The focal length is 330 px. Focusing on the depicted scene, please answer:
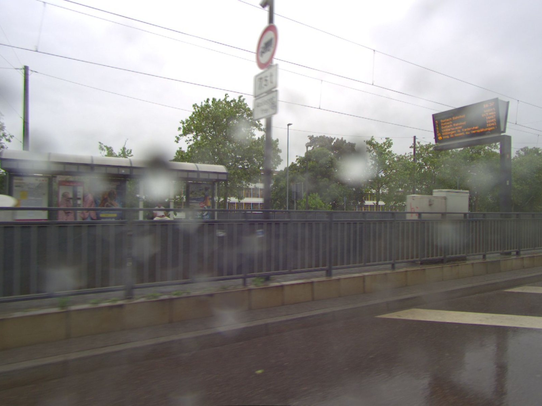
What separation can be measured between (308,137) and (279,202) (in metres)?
12.3

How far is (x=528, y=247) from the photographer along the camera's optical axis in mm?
8531

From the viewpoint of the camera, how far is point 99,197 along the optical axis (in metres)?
13.9

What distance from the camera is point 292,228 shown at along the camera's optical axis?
15.8 meters

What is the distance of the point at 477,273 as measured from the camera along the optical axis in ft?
22.4

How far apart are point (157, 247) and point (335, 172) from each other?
138 ft

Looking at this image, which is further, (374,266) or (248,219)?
(248,219)

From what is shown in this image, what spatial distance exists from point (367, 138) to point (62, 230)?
38.7 metres

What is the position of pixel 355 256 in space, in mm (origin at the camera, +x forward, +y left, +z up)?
(5395, -1355, -833)

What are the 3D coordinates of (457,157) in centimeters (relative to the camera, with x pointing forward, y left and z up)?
(4779, -2607, 616)

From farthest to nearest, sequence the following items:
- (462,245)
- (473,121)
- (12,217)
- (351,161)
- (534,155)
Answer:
(534,155) → (351,161) → (12,217) → (473,121) → (462,245)

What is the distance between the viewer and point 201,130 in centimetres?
2878

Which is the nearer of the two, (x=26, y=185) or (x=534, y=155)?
(x=26, y=185)

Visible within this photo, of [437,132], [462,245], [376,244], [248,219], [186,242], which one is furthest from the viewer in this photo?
[248,219]

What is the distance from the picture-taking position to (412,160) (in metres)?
44.9

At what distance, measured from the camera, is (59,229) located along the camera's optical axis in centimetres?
1235

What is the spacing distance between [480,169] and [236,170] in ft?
150

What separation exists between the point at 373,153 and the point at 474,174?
20012mm

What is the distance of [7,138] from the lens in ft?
79.7

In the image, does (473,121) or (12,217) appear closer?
(473,121)

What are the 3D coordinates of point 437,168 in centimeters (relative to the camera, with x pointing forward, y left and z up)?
(4568, -2238, 445)

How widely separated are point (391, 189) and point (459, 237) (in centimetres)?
4218

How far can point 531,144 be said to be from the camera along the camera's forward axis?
69.7 metres
